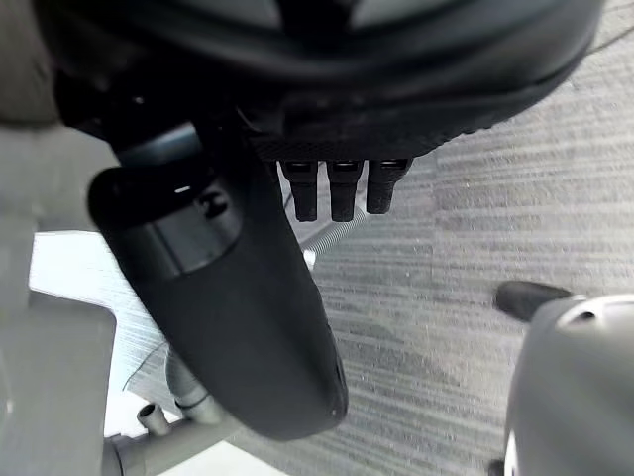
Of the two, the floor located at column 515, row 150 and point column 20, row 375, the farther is the floor located at column 515, row 150.
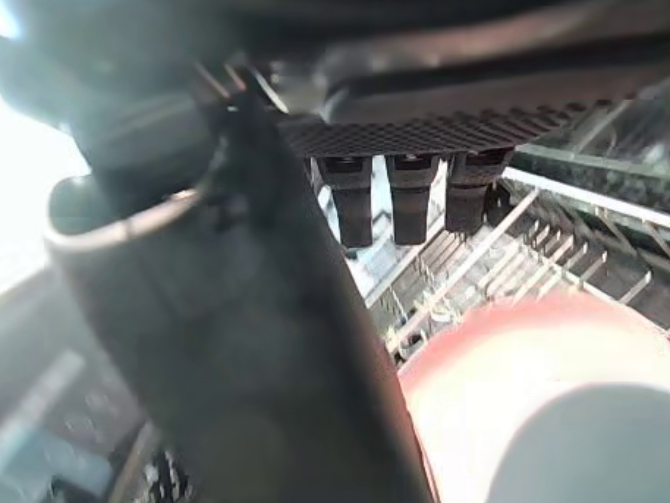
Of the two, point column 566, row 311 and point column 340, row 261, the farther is point column 566, row 311.
